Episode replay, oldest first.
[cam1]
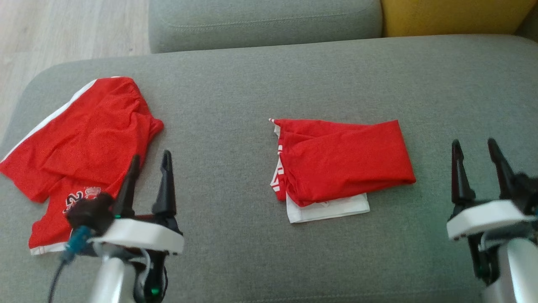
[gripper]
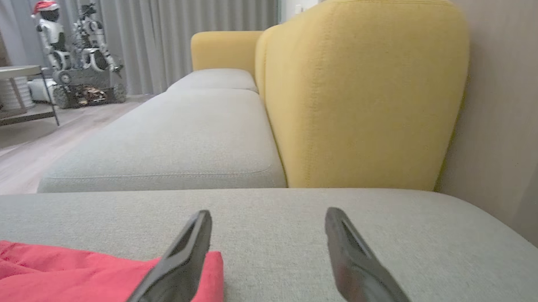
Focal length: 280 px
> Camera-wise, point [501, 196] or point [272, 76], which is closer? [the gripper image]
Point [501, 196], it seems.
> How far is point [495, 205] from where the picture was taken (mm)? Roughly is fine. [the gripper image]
Point [495, 205] sits about 482 millimeters away.
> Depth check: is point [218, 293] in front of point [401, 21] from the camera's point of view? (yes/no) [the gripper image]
Yes
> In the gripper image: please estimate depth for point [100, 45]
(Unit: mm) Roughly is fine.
3112 millimeters.
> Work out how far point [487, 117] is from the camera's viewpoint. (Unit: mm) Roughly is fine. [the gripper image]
513 millimeters from the camera.
